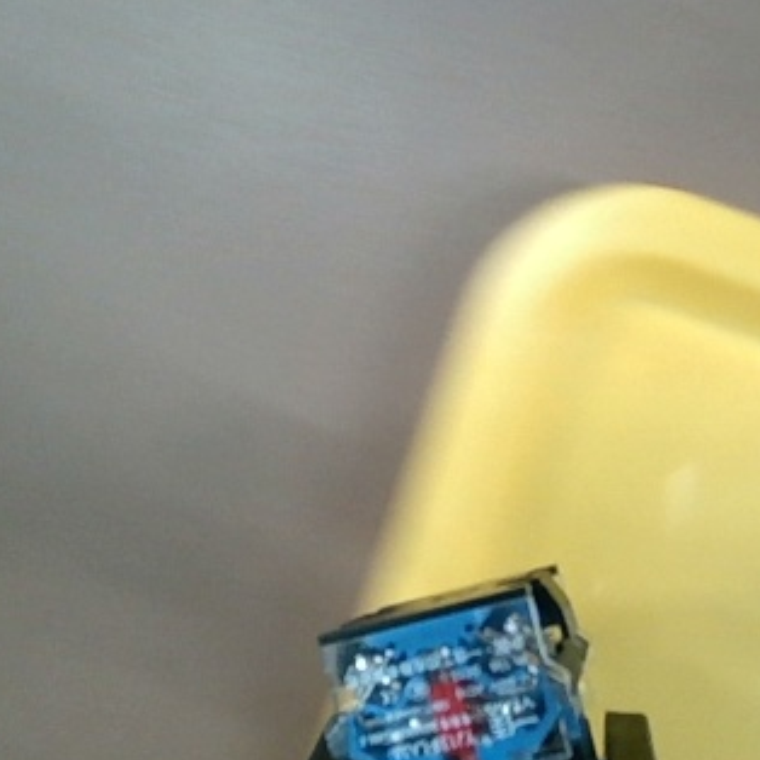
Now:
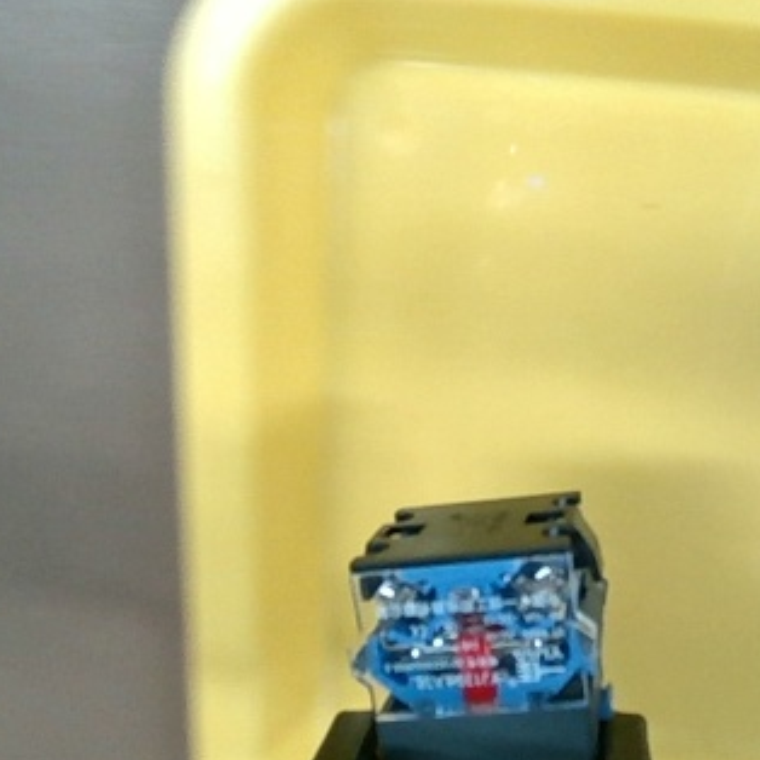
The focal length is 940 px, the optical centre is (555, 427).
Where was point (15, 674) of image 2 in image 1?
[73, 739]
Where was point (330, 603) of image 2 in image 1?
hidden
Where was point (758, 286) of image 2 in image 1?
out of view
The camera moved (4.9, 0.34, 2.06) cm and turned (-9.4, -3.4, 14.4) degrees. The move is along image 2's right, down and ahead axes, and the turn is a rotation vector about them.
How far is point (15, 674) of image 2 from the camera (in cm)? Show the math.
Match in image 1: (73, 739)
Lens distortion: small
Corrected for the turn = (73, 739) rotated by (9.4, 3.4, -14.4) degrees = (228, 665)
Disparity in x = 228 - 15 = 213 px
Pixels from centre = 228 - 555 = -327 px
Depth = (focal length * move right - pixels from centre * move ahead) / disparity = (940 * 4.9 - (-327) * 2.06) / 213 = (4606 - (-673.62)) / 213 = 5279.62 / 213 = 24.8 cm
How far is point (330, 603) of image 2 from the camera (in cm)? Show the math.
Match in image 1: hidden, so can't triangulate
Depth ~ 23.7 cm
